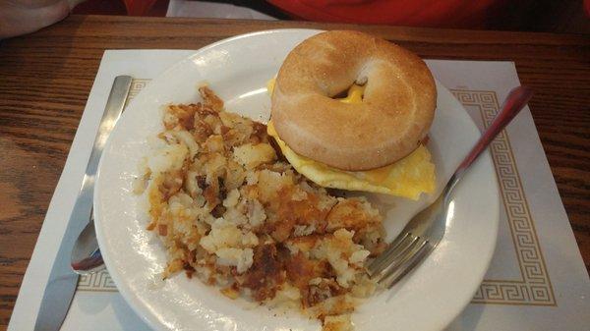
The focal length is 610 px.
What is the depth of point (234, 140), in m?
0.41
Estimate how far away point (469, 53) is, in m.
0.50
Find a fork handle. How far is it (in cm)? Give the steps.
Position in the image: (495, 128)
Endpoints: (446, 190), (527, 87)
Apparent size = √((527 − 446)² + (190 − 87)²) = 131 px
Real size ≈ 8.5 cm
Depth = focal length × real size ÷ apparent size = 610 × 8.5 ÷ 131 = 39.6 cm
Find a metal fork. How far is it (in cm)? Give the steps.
Position in the image: (440, 208)
Endpoints: (381, 283), (526, 88)
Apparent size = √((526 − 381)² + (283 − 88)²) = 243 px
Real size ≈ 14.9 cm
Depth = focal length × real size ÷ apparent size = 610 × 14.9 ÷ 243 = 37.4 cm
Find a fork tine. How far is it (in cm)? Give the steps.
Position in the image: (406, 265)
Endpoints: (383, 285), (431, 245)
Apparent size = √((431 − 383)² + (285 − 245)²) = 62 px
Real size ≈ 3.7 cm
Depth = focal length × real size ÷ apparent size = 610 × 3.7 ÷ 62 = 36.4 cm
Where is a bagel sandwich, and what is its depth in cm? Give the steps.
Position in the image: (358, 117)
Endpoints: (287, 56), (435, 184)
Apparent size = √((435 − 287)² + (184 − 56)²) = 196 px
Real size ≈ 12.2 cm
Depth = focal length × real size ÷ apparent size = 610 × 12.2 ÷ 196 = 38.0 cm
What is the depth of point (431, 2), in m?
0.51
